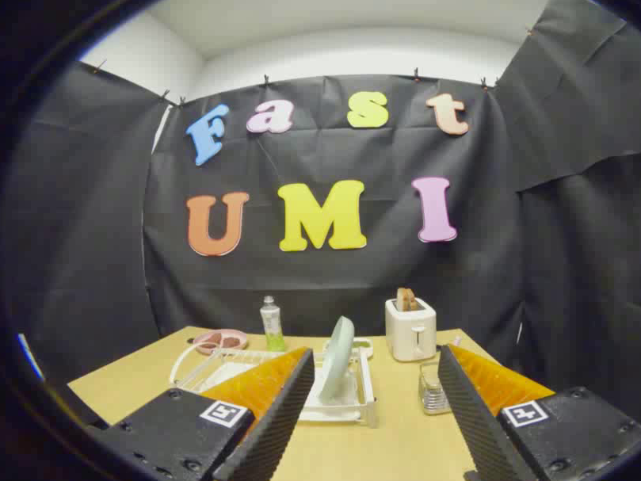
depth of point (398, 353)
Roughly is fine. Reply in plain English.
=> From the lens, point (398, 353) is about 0.63 metres away.
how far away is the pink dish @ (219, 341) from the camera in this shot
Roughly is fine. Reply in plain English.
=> In this image, the depth of the pink dish @ (219, 341) is roughly 0.81 metres.
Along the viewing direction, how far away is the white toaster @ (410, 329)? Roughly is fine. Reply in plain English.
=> From the viewpoint of this photo, the white toaster @ (410, 329) is 0.62 metres away.
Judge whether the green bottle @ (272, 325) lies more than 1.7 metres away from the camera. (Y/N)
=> N
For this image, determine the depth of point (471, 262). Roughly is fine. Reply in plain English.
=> Point (471, 262) appears at a camera distance of 0.92 metres.
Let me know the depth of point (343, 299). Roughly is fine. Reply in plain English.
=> Point (343, 299) sits 0.98 metres from the camera.
